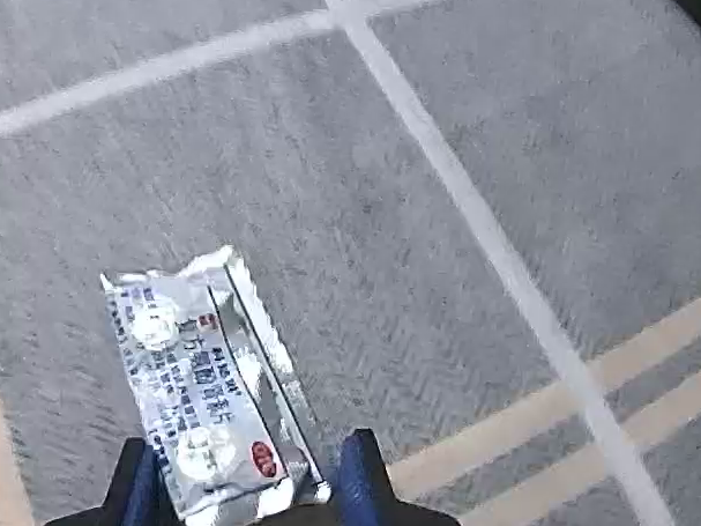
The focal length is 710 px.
What does the silver foil blister pack measure across? Measure in mm. A rough figure will do. Around 31 mm, I'd say.
Camera-to-silver foil blister pack range? Measure in mm. A rough figure will do. The depth is 129 mm.
